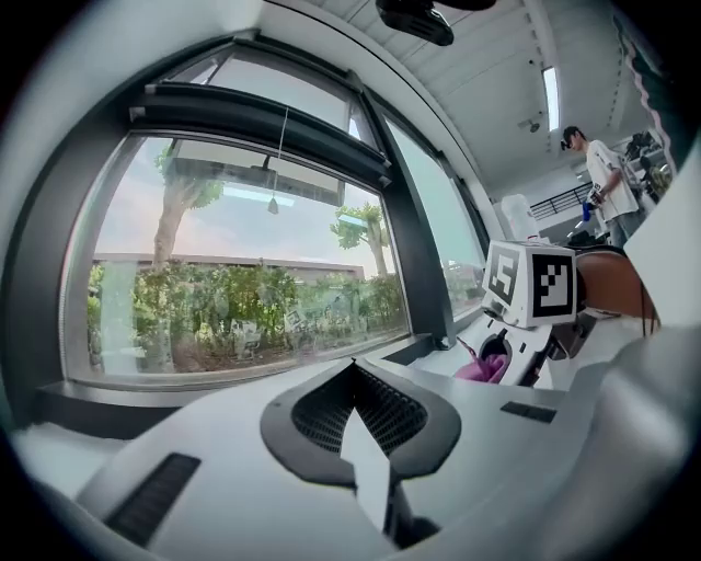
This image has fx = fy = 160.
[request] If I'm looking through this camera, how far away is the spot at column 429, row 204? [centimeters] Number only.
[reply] 90.9
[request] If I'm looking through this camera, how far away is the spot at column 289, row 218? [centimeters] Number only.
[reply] 38.0
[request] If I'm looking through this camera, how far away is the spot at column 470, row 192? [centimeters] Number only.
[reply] 228.6
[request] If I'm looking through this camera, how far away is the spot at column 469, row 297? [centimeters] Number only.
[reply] 96.8
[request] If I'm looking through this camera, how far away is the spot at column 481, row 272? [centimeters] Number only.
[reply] 139.6
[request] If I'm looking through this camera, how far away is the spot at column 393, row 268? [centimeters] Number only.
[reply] 56.2
